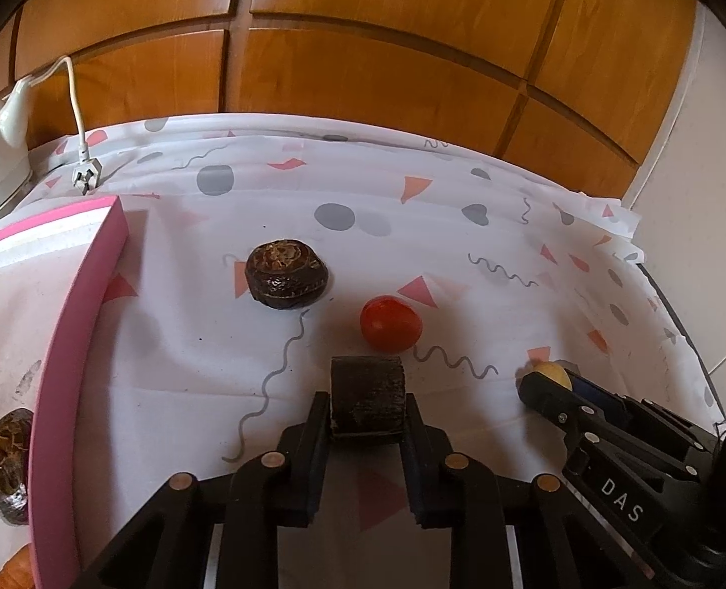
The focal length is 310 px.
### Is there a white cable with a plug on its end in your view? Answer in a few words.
Yes, at the upper left.

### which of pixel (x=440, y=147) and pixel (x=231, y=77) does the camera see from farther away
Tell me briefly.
Probably pixel (x=440, y=147).

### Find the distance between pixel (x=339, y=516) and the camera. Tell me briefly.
About 3.5 inches from the camera.

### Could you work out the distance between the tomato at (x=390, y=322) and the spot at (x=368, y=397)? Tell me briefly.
Roughly 1.9 inches.

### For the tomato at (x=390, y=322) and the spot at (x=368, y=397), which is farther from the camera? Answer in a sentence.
The tomato, it's more distant.

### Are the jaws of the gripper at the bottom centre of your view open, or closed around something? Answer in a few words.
Closed around a dark block.

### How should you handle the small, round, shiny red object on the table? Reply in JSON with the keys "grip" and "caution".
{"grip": "gentle, from both sides", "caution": "it may be soft and could roll, so avoid squeezing hard"}

